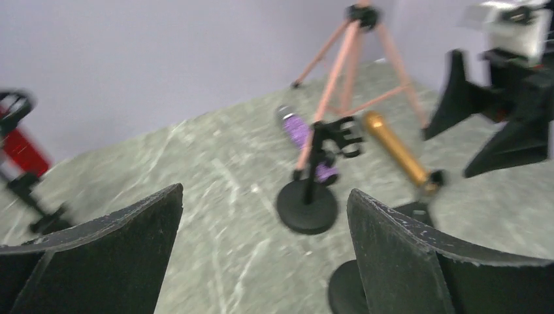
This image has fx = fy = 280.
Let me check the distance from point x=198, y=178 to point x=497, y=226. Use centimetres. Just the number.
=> 55.4
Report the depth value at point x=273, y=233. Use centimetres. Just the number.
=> 48.1
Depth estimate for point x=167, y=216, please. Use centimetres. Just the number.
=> 12.8
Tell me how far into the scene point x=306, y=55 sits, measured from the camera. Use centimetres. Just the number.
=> 78.8
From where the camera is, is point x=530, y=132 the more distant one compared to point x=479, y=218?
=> no
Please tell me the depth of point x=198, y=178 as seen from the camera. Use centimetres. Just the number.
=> 56.9
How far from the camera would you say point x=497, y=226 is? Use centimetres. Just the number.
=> 48.7
